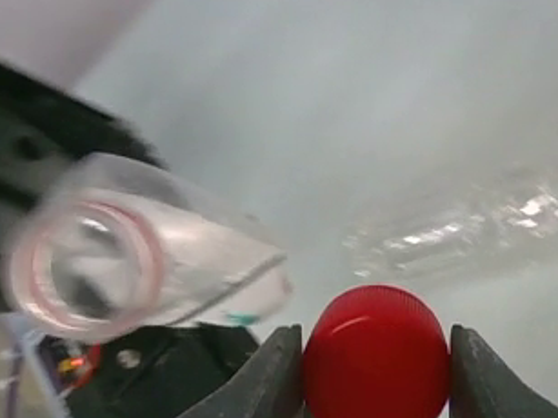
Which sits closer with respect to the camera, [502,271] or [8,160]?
[8,160]

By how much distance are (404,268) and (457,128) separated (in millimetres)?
105

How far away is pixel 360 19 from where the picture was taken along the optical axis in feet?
1.921

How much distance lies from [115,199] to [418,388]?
8.5 centimetres

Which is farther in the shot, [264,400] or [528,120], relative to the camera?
[528,120]

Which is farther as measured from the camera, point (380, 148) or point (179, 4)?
point (179, 4)

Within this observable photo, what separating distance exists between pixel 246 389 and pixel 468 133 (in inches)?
15.71

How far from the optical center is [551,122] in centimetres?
43.7

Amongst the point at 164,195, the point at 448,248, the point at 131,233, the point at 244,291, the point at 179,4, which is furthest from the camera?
the point at 179,4

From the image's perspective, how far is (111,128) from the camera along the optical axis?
0.298 metres

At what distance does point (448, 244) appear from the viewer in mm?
441

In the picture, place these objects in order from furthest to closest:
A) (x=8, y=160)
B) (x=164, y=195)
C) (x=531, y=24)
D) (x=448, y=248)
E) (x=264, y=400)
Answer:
(x=531, y=24) > (x=448, y=248) > (x=8, y=160) > (x=164, y=195) > (x=264, y=400)

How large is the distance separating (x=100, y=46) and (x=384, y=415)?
2.548 feet

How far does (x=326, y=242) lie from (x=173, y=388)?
0.492ft

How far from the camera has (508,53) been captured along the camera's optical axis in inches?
18.96

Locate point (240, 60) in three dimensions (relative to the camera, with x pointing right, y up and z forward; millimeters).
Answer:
(-32, 130, 651)

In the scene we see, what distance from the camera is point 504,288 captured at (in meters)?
0.405

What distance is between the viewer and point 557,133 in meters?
0.430

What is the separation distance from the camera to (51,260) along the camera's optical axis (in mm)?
164

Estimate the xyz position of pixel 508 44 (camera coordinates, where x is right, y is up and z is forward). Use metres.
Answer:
(0.159, 0.115, 0.485)

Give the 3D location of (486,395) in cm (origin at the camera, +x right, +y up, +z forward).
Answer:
(2.9, -2.6, 9.7)

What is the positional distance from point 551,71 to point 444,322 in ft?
0.598

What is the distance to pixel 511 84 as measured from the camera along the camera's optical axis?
18.43 inches
